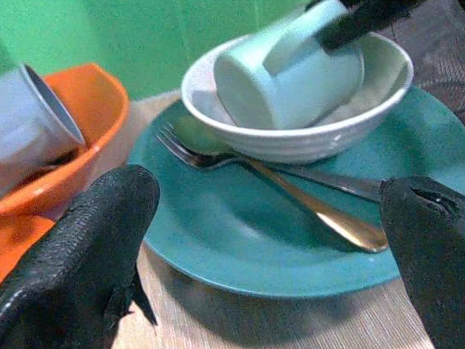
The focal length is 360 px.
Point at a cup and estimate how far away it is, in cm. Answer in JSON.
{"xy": [278, 80], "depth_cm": 20.8}
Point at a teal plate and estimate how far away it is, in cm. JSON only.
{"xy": [225, 226], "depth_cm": 22.6}
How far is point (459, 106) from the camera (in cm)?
67.0
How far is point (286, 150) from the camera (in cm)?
20.4
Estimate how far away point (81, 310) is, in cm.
6.3
